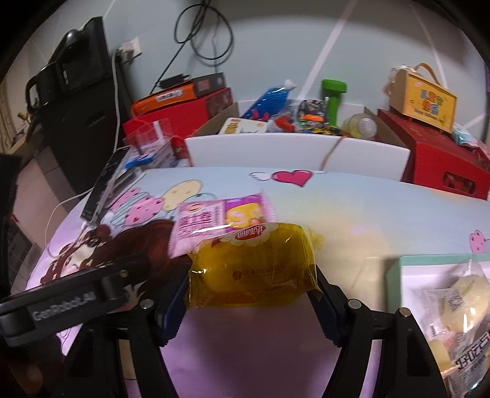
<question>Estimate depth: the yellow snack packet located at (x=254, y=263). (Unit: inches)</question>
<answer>3.8 inches</answer>
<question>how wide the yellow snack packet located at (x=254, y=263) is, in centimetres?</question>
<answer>4.9 centimetres</answer>
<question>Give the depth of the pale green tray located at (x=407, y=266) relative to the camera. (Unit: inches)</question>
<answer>4.7 inches</answer>
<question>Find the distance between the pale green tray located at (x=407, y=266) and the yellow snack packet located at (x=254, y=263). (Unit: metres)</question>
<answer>0.141 metres</answer>
